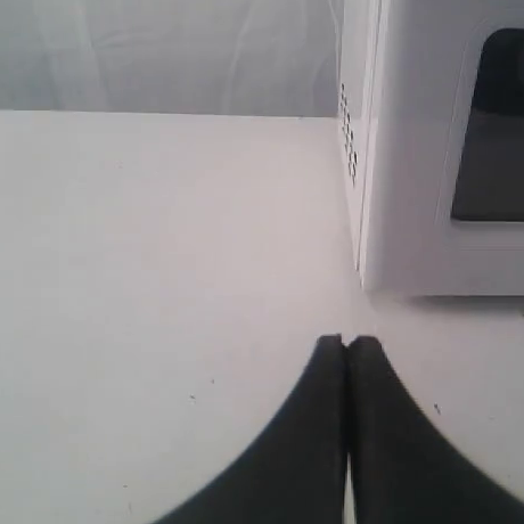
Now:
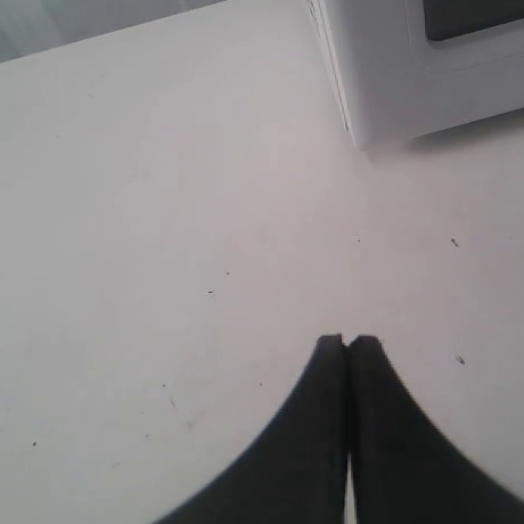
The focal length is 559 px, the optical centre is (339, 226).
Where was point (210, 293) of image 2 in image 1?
[191, 395]
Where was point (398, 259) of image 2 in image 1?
hidden
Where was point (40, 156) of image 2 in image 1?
[58, 211]
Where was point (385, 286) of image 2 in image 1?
hidden
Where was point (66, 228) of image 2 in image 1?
[65, 290]
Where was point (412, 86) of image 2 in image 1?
[429, 251]
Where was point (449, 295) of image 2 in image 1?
hidden
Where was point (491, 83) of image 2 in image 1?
[497, 267]
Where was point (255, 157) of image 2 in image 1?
[264, 270]
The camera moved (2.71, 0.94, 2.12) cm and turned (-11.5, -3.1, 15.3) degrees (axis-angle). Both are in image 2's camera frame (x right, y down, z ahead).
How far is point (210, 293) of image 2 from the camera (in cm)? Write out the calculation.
Same point in image 1: (191, 395)
Lens distortion: small
With the camera's turn undone = (191, 395) rotated by (11.5, 3.1, -15.3) degrees = (261, 305)
Parallax in x = 261 − 210 = 51 px
Pixels from centre = 261 − 339 = -78 px
Depth = (focal length × move right − pixels from centre × move ahead) ÷ parallax = (559 × 2.71 − (-78) × 2.12) ÷ 51 = (1514.89 − (-165.36)) ÷ 51 = 1680.25 ÷ 51 = 32.9 cm
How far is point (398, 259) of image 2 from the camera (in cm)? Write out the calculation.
Same point in image 1: hidden, so can't triangulate
Estimated depth ≈ 31.8 cm
